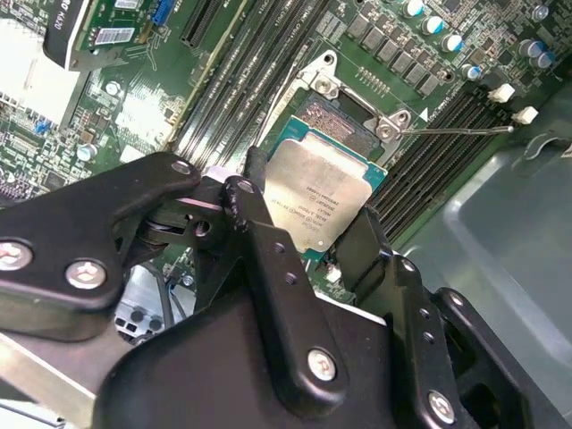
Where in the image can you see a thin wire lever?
[452, 130]

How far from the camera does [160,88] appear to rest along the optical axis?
20.7 cm

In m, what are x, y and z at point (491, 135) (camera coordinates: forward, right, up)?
(0.215, 0.126, 0.047)

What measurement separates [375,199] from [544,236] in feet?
0.315

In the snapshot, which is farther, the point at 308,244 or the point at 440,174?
the point at 440,174

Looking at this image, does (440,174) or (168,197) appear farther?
(440,174)

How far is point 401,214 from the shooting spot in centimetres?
24.3

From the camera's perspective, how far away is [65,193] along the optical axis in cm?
7.3

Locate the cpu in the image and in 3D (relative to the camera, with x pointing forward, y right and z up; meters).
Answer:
[317, 200], at (0.144, 0.013, 0.005)

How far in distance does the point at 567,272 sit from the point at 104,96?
257 millimetres

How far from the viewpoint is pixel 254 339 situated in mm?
67

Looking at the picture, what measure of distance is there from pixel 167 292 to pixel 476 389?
20.3cm

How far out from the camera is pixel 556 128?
0.196 m

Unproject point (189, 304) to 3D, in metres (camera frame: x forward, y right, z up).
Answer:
(0.302, -0.082, -0.078)

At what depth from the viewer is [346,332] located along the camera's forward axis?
8.1cm

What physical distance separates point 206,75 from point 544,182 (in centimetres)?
19.6

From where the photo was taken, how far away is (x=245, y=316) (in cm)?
7.1

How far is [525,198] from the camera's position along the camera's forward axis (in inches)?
7.64
